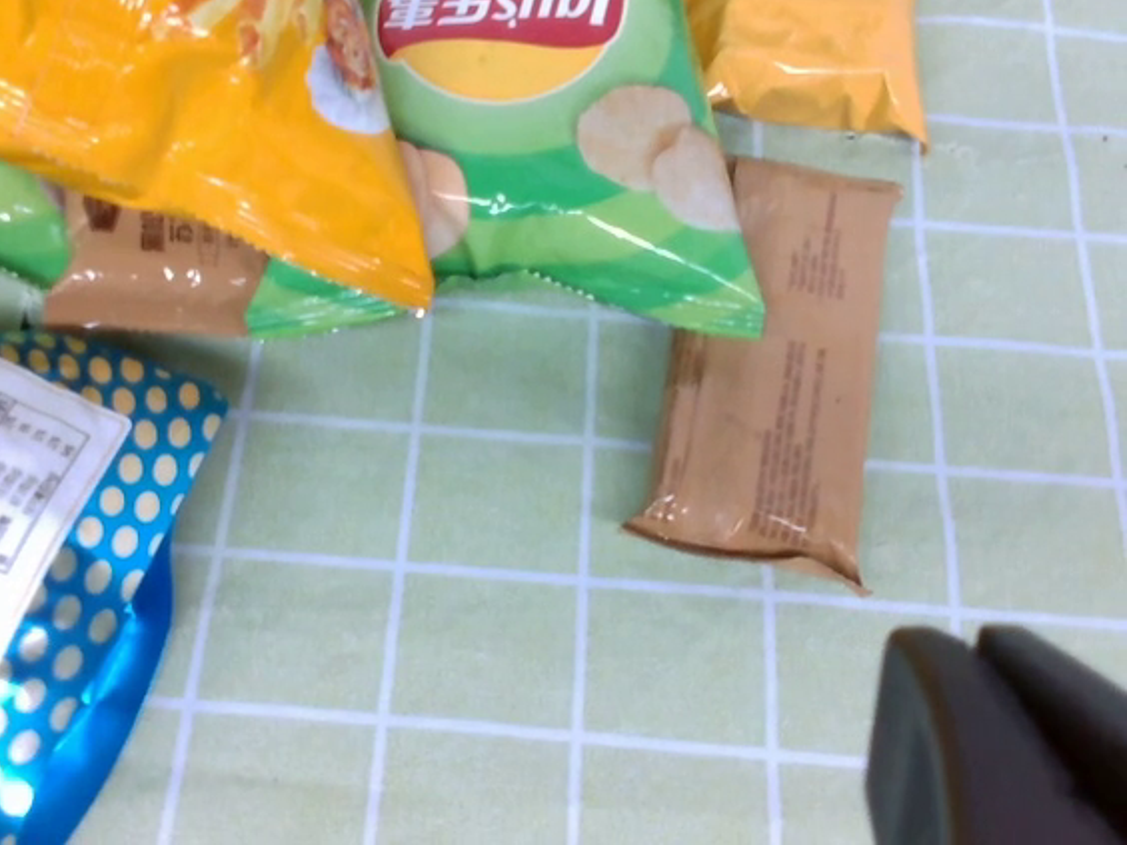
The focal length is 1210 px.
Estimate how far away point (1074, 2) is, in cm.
41.0
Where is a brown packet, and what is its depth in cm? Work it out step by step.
Position in the image: (770, 376)
Opposite edges: (674, 339), (874, 387)
Apparent span = sqrt((874 - 674)^2 + (387 - 339)^2) = 206 px
Physical span ≈ 5.5 cm
Depth = focal length * physical span / apparent span = 1210 * 5.5 / 206 = 32.3 cm
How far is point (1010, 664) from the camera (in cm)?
10.6
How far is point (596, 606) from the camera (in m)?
0.316
